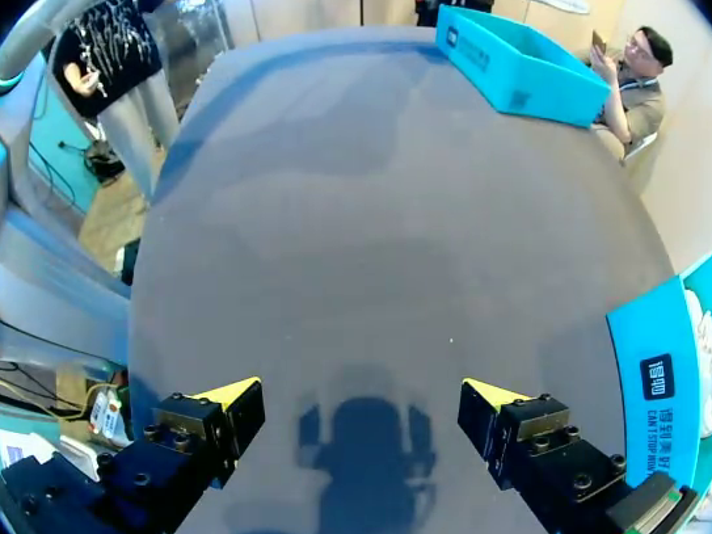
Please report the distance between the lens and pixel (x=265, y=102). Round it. 0.45 m or so.
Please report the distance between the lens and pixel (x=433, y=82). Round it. 0.47 m or so.
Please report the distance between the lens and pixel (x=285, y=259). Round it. 0.31 m or so.
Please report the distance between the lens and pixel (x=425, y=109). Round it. 0.42 m or so.
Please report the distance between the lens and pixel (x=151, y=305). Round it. 0.29 m or so.
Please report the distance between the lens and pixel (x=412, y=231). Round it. 0.32 m or so.
